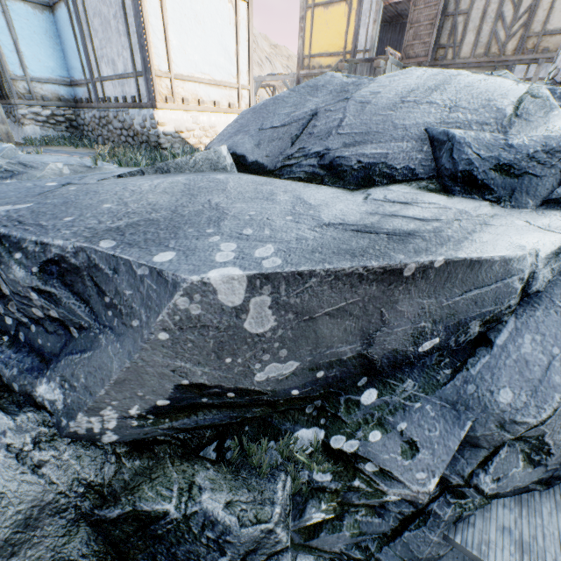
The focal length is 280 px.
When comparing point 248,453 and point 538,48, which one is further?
point 538,48

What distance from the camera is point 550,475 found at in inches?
131

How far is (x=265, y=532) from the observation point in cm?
245

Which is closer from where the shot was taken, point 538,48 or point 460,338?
point 460,338

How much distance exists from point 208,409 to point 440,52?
14132mm

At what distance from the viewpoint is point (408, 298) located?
7.27ft

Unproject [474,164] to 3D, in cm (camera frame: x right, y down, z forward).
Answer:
(210, -125, 303)

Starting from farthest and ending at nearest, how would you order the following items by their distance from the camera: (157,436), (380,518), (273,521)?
(380,518)
(157,436)
(273,521)

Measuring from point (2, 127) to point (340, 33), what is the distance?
1295cm

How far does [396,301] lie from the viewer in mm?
2207

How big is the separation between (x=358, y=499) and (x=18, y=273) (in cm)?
359

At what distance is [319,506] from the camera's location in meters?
2.86

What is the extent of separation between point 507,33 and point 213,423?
46.7 ft

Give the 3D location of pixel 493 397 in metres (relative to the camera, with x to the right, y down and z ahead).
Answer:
(1.94, 1.07, 2.56)

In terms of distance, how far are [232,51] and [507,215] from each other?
298 inches

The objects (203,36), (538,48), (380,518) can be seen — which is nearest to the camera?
(380,518)

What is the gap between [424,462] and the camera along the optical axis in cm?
253

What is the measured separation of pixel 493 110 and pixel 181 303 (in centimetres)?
425

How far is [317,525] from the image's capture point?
315cm

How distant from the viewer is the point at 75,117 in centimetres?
884

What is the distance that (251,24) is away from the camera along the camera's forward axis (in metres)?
7.19

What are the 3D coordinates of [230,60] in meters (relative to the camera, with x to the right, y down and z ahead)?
(-1.26, -5.62, 7.15)

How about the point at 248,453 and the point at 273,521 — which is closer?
the point at 273,521
